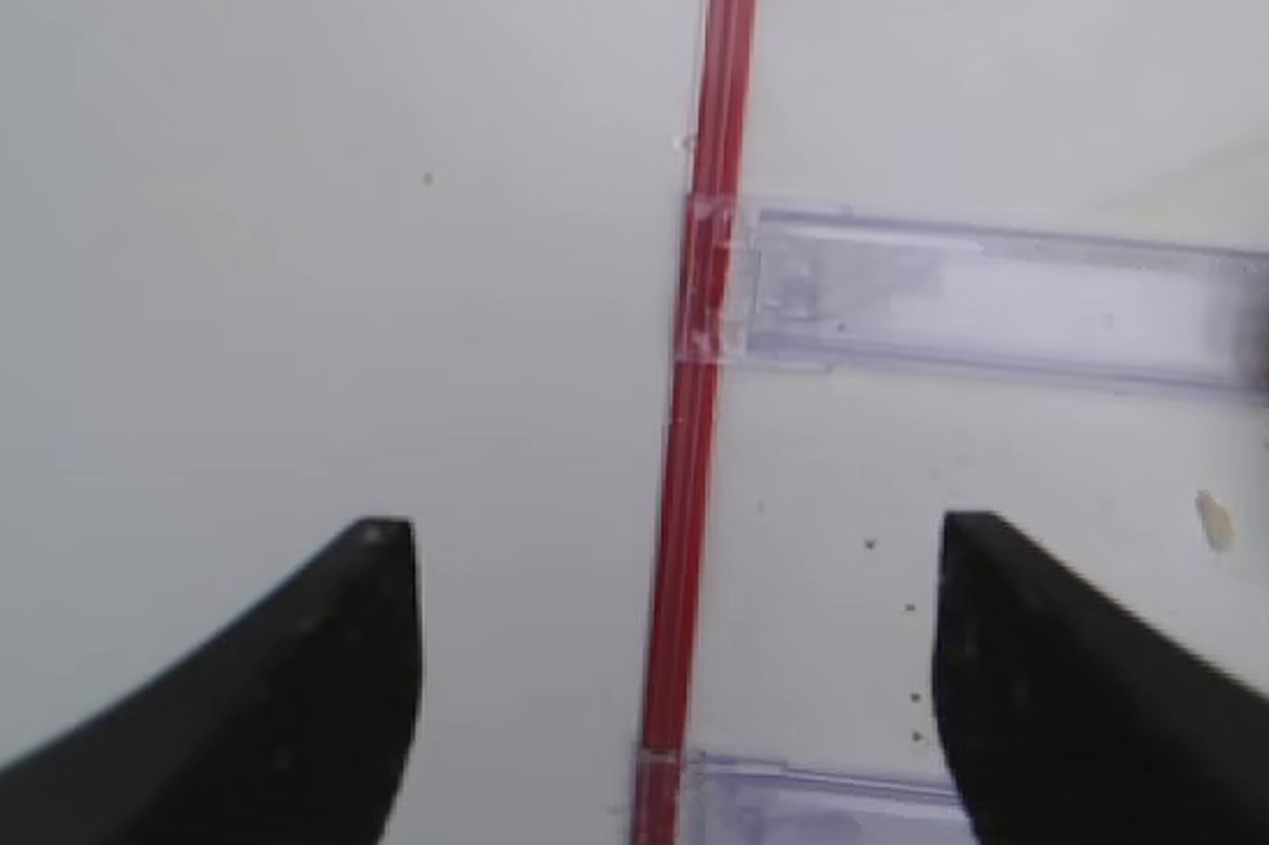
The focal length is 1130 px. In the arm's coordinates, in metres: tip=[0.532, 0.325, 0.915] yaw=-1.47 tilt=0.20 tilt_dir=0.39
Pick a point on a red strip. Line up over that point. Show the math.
Red strip: at (704, 391)
Spot straight below the gripper: (706, 343)
Gap right in the image ≈ 0.000 m
Gap up in the image ≈ -0.012 m
Image right, in the arm's axes = (cos(yaw), sin(yaw)) = (cos(-1.47), sin(-1.47)) = (0.101, -0.995)
Image up, in the arm's axes = (-sin(yaw), cos(yaw)) = (0.995, 0.101)
Move = gap right · image right + gap up · image up = 0.000 · (0.101, -0.995) + (-0.012) · (0.995, 0.101) = (-0.012, -0.001) m
New position = tip + move = (0.532, 0.325) + (-0.012, -0.001) = (0.520, 0.324) m
Length of the move = √((-0.012)² + (-0.001)²) = 0.012 m
Lined up already (within 0.02 m)? 0.012 < 0.02, so yes
